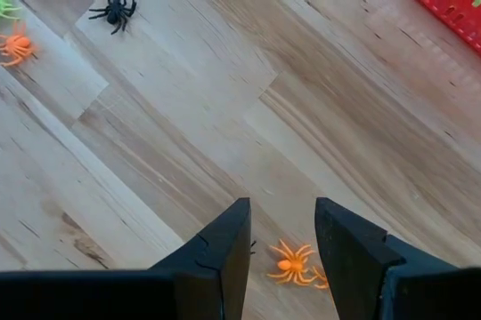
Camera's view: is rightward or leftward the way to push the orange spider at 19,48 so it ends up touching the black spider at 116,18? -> rightward
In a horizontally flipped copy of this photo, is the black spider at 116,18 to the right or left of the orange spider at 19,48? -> left
